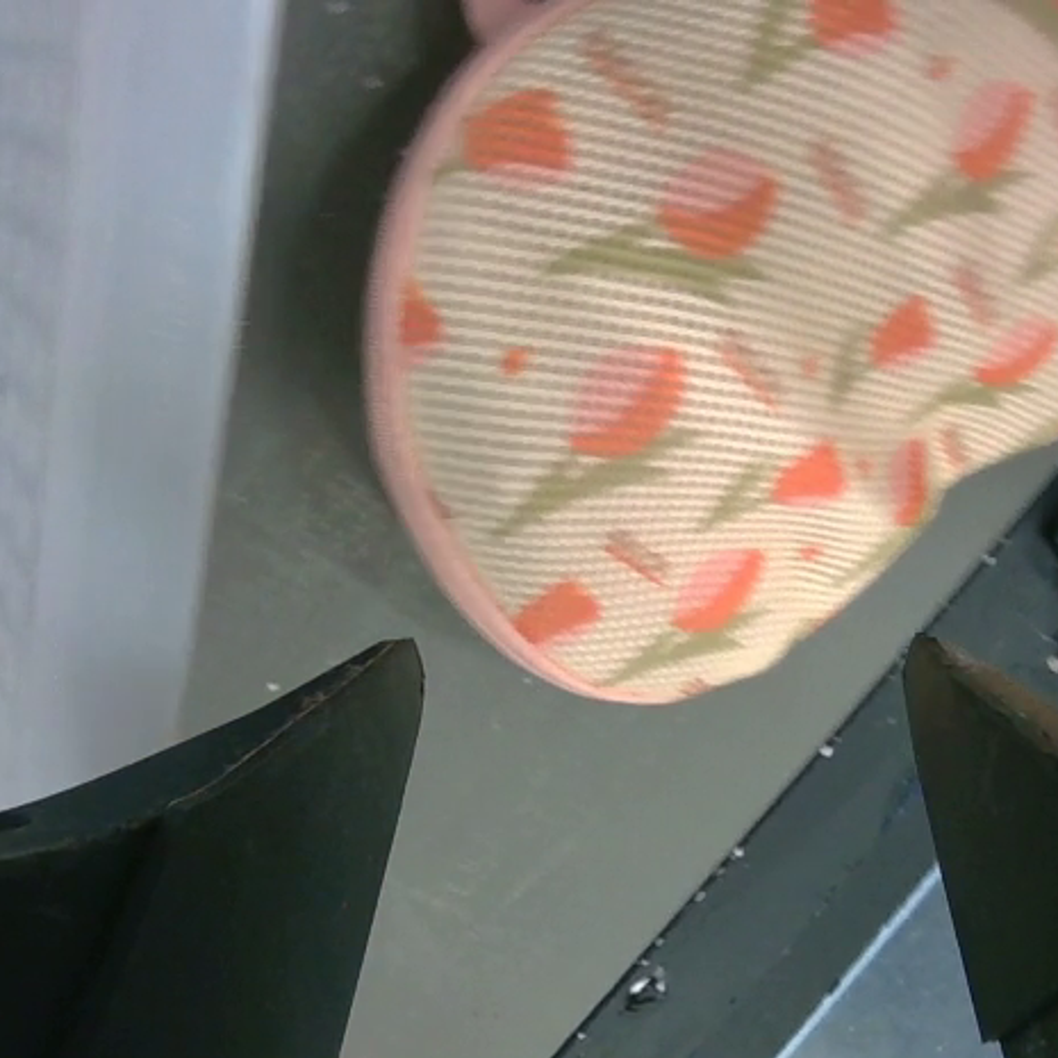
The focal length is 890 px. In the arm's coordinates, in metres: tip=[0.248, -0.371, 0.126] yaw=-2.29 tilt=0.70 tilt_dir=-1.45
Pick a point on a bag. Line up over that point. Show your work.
Bag: at (779, 296)
Where the gripper would land: (533, 553)
Error right in the image ≈ 0.061 m
Error up in the image ≈ 0.052 m
Image right, in the arm's axes = (cos(yaw), sin(yaw)) = (cos(-2.29), sin(-2.29)) = (-0.659, -0.752)
Image up, in the arm's axes = (-sin(yaw), cos(yaw)) = (0.752, -0.659)
Move = error right * image right + error up * image up = 0.061 * (-0.659, -0.752) + 0.052 * (0.752, -0.659) = (-0.001, -0.080) m
Target = tip + move = (0.248, -0.371) + (-0.001, -0.080) = (0.247, -0.451) m
Length of the move = sqrt((-0.001)^2 + (-0.080)^2) = 0.080 m
Lined up before moving (within 0.02 m)? 0.080 >= 0.02, so no
